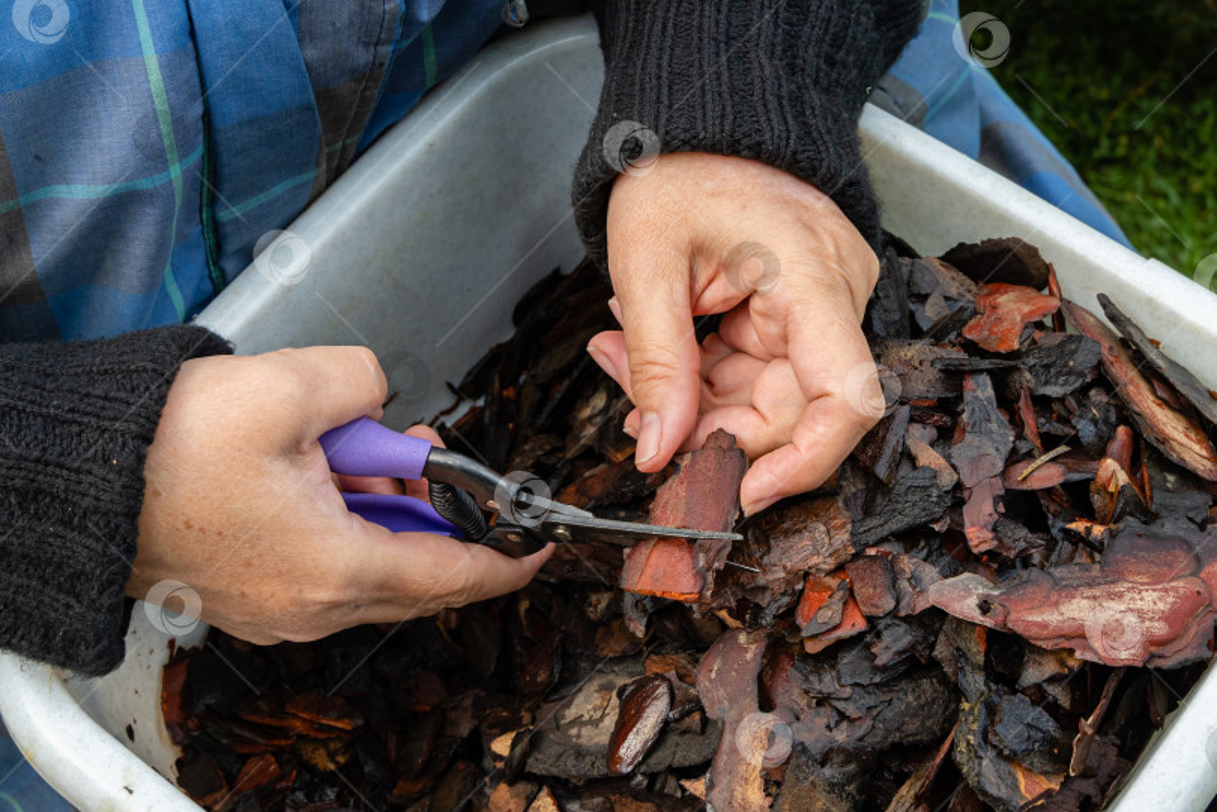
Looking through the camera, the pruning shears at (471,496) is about 0.462m away.
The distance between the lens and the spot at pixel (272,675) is 0.532m.
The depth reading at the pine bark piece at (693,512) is 0.435m.
